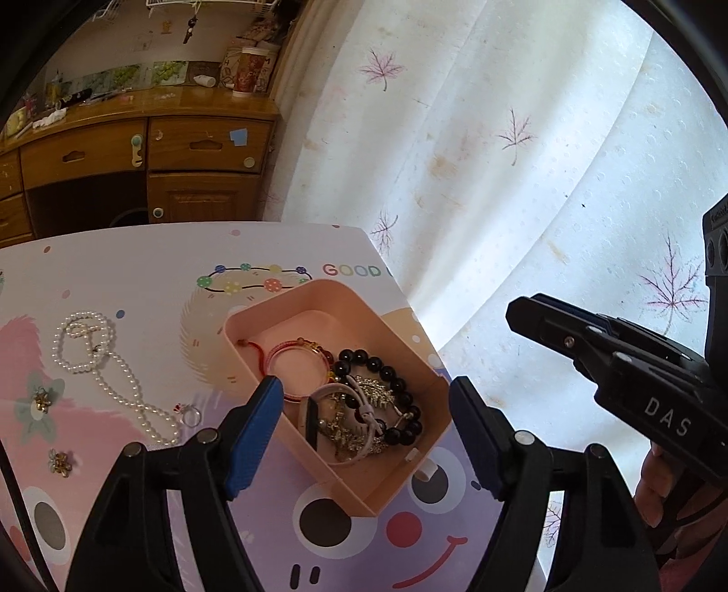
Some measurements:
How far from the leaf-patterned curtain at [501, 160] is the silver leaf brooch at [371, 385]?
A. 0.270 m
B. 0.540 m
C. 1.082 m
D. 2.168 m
A.
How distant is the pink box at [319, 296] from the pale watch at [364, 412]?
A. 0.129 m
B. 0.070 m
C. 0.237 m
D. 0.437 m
A.
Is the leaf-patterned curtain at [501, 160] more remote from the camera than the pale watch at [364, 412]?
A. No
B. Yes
B.
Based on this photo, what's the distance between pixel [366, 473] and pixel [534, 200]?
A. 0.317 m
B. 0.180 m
A.
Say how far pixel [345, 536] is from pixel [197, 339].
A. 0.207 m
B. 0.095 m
A.
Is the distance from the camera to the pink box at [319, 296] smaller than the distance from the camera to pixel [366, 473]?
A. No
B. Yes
A.
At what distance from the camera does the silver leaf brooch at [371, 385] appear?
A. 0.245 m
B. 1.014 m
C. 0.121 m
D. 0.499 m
A.
